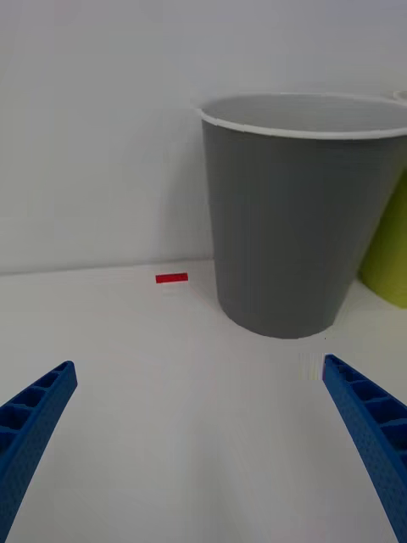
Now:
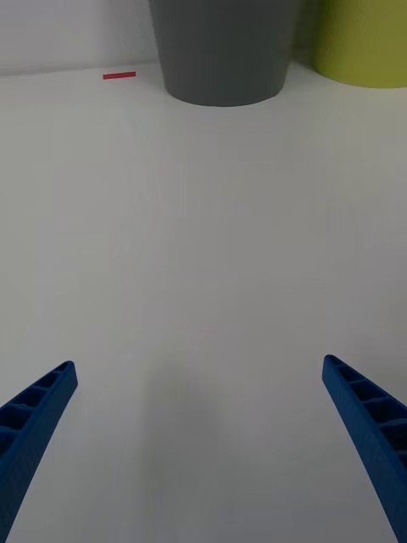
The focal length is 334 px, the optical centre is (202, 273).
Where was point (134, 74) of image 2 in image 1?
[186, 277]
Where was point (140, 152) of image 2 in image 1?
[202, 414]
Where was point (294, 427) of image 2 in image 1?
out of view
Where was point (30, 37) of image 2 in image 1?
[91, 242]
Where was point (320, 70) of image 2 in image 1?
[371, 286]
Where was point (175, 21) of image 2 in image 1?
[241, 273]
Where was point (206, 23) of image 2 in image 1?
[273, 282]
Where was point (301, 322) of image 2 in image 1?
out of view
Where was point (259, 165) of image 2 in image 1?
[334, 451]
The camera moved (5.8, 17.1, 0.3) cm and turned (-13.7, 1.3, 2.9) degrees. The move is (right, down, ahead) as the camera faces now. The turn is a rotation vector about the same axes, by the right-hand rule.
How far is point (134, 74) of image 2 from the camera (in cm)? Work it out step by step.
In image 1: (186, 277)
Lens distortion: small
Corrected for the turn = (186, 277) rotated by (13.7, -1.3, -2.9) degrees = (176, 197)
Disparity in y = 197 - 74 = 123 px
Pixels from centre = 197 - 273 = -76 px
Depth = (focal length × move down - pixels from centre × move ahead) / disparity = (334 × 17.1 - (-76) × 0.3) / 123 = (5711.4 - (-22.8)) / 123 = 5734.2 / 123 = 46.6 cm
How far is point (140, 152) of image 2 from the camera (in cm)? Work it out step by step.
In image 1: (202, 414)
Lens distortion: small
Corrected for the turn = (202, 414) rotated by (13.7, -1.3, -2.9) degrees = (199, 327)
Disparity in y = 327 - 152 = 175 px
Pixels from centre = 327 - 273 = 54 px
Depth = (focal length × move down - pixels from centre × move ahead) / disparity = (334 × 17.1 - 54 × 0.3) / 175 = (5711.4 - 16.2) / 175 = 5695.2 / 175 = 32.5 cm
